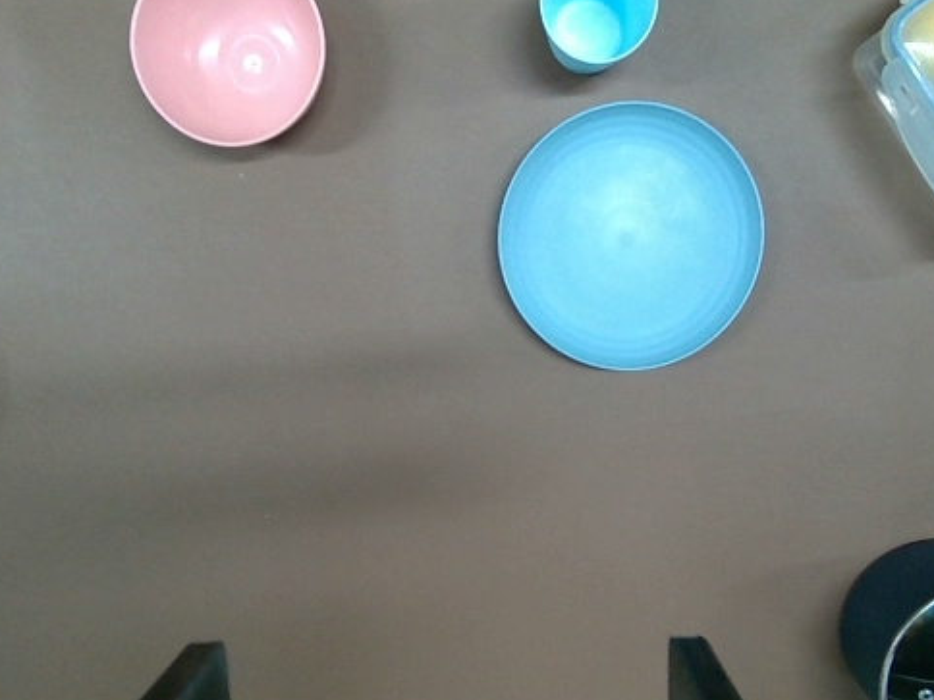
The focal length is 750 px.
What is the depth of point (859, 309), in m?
0.591
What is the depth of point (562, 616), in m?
0.638
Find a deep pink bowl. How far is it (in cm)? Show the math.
Location: (228, 27)
Edges: (130, 43), (325, 43)
Apparent size = 325 - 130 = 195 px
Physical size ≈ 13.4 cm
Depth = focal length × physical size / apparent size = 750 × 13.4 / 195 = 51.5 cm
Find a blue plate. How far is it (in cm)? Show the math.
Location: (631, 215)
Edges: (631, 103), (631, 369)
Apparent size = 369 - 103 = 266 px
Physical size ≈ 20.4 cm
Depth = focal length × physical size / apparent size = 750 × 20.4 / 266 = 57.5 cm
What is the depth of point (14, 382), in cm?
61.3
